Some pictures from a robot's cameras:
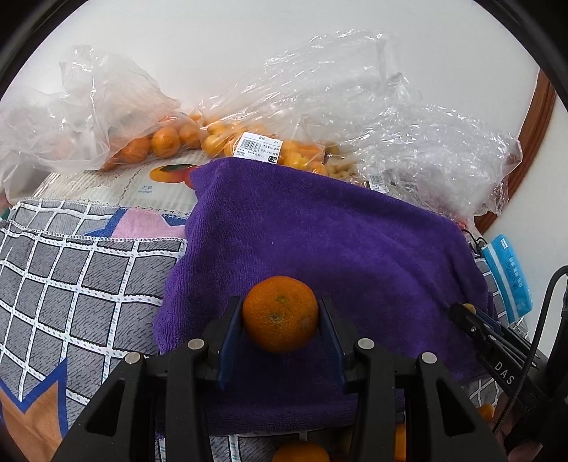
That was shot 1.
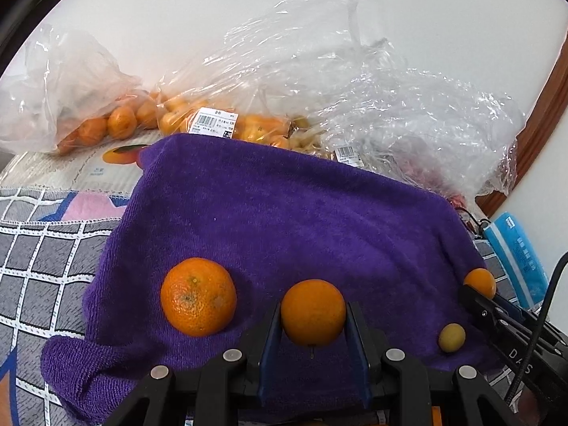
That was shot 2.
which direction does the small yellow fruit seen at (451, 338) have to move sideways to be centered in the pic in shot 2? left
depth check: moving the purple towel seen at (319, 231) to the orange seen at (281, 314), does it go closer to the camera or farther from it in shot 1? closer
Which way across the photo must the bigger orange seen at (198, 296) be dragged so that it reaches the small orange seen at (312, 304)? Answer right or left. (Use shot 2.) right
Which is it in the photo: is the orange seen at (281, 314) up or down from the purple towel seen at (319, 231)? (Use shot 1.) down
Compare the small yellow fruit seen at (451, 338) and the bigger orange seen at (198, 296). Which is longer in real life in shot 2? the bigger orange
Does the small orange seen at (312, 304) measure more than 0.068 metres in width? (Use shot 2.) no
